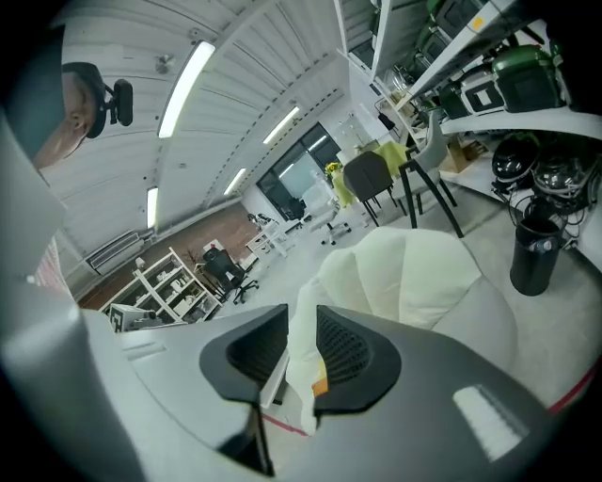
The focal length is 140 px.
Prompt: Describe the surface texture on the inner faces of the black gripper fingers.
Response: a mesh-like, perforated texture

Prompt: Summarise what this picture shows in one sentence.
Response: A fisheye view past a black two-fingered gripper shows a workshop-like room with a puffy off-white seat, chairs around a table, storage shelves and a person's head at the upper left.

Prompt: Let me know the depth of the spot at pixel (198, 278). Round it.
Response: 3.3 m from the camera.

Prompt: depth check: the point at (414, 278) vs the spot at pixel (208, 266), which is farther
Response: Looks like the spot at pixel (208, 266).

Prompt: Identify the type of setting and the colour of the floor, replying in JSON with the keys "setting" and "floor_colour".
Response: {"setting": "indoor workspace", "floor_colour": "grey"}

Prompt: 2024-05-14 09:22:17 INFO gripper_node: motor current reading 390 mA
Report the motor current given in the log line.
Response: 390 mA

